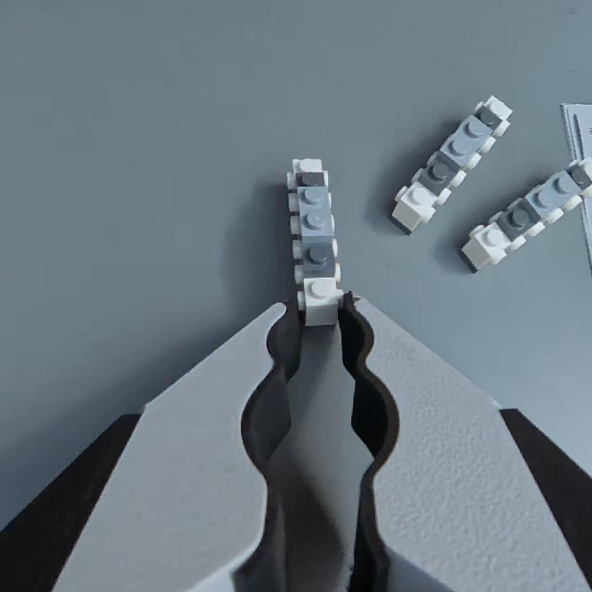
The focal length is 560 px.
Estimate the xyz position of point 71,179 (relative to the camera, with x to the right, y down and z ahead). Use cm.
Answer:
(-6.3, -3.1, 16.7)

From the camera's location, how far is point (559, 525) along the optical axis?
7.0 centimetres

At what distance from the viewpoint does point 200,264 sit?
0.161 m

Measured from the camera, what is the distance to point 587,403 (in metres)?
0.157

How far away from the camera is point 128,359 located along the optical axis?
15.0 cm

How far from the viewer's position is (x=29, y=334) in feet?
0.494

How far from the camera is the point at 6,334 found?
5.91 inches

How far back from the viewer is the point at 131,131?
0.174m

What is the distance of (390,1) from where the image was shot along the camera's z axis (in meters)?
0.200

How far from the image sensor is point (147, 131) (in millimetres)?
174
